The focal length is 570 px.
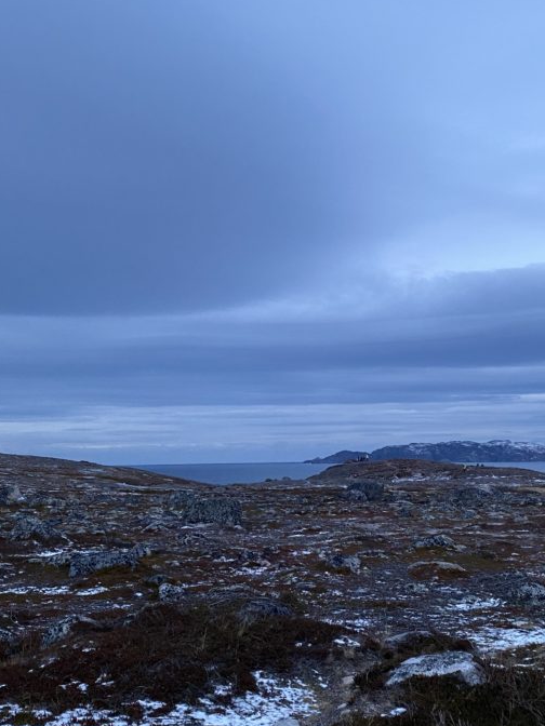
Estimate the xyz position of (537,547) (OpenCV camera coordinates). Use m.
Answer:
(19.77, 13.98, 40.33)

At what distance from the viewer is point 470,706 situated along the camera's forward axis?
484 inches

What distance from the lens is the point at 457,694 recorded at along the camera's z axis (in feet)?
41.9

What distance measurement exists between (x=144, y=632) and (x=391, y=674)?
874 cm

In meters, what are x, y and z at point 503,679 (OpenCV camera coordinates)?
(5.68, 7.87, 13.12)

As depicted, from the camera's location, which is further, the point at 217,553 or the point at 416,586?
the point at 217,553

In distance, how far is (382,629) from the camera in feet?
69.6

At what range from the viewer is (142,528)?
163 feet

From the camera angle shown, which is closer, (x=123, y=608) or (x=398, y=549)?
(x=123, y=608)

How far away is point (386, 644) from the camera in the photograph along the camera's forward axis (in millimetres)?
18480

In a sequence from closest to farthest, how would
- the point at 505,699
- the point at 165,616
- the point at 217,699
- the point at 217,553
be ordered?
the point at 505,699
the point at 217,699
the point at 165,616
the point at 217,553

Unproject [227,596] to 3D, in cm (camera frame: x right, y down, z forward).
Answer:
(-204, 1095, 2553)

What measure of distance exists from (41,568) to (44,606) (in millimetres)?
8989

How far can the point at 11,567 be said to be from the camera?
3364cm

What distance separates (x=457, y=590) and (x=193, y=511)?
35.1 meters

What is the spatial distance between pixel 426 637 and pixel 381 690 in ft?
14.8

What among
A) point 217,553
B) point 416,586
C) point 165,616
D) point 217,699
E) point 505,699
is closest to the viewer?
point 505,699

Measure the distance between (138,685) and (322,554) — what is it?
2433cm

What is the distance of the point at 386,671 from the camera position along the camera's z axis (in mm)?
15325

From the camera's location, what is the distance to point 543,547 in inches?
1581

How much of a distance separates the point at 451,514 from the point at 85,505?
42.0 meters

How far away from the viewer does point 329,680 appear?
632 inches

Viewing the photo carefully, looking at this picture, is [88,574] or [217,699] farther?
[88,574]
